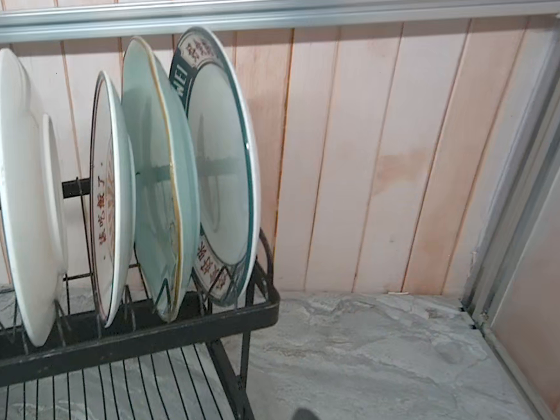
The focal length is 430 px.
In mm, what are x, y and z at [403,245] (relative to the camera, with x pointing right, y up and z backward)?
(157, -44, -693)

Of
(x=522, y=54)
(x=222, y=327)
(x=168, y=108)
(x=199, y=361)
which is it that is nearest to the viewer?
(x=168, y=108)

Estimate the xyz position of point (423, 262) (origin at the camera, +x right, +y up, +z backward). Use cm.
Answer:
(18.6, -6.8, -71.0)

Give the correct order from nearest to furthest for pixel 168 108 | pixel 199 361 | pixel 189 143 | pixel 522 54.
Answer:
pixel 168 108, pixel 189 143, pixel 199 361, pixel 522 54

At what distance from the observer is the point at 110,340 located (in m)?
0.253

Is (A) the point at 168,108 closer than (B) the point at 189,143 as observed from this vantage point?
Yes

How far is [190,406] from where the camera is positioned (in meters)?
0.495

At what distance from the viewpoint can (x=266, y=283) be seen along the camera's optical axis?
1.001ft

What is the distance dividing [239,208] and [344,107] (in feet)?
1.105

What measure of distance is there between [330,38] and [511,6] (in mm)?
165

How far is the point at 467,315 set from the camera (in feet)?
2.318

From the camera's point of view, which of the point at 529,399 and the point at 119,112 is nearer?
the point at 119,112

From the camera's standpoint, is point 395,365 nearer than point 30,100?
No

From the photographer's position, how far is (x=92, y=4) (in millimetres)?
465

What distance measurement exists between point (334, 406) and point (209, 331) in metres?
0.301

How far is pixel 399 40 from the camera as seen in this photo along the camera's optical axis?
1.813 feet

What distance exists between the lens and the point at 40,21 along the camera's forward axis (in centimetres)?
42.2

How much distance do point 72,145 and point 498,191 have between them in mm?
560

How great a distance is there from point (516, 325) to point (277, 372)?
32.1 cm

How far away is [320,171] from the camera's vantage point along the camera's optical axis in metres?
0.621

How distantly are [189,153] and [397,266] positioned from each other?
51.0 cm

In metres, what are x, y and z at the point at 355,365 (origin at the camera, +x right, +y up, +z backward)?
(0.079, -0.175, -0.585)

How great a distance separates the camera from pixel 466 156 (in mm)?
641
